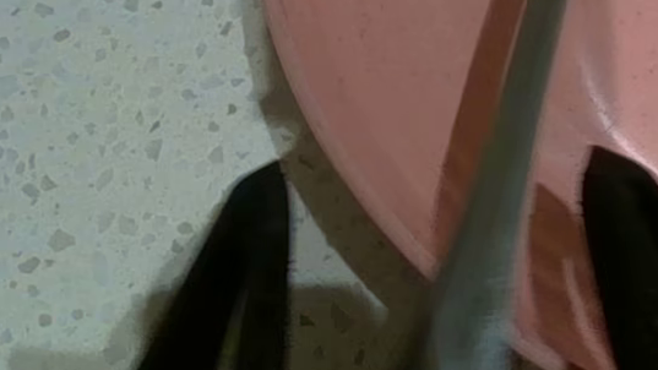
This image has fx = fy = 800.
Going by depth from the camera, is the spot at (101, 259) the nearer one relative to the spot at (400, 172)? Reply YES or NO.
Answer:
NO.
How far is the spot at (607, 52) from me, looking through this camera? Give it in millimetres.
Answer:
149
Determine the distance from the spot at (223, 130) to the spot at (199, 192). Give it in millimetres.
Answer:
14
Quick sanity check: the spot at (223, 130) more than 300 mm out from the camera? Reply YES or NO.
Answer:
NO.
